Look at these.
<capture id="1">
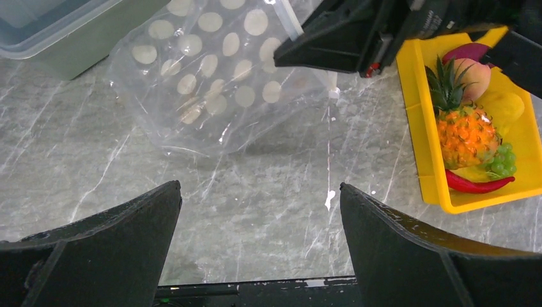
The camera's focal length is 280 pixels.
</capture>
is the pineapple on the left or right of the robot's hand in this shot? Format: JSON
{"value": "right"}
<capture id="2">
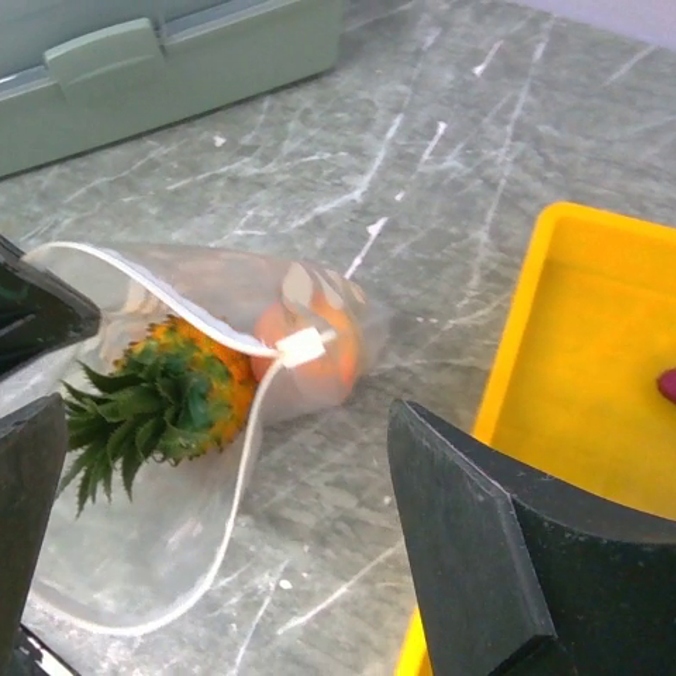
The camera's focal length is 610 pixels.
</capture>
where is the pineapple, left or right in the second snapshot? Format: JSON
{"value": "left"}
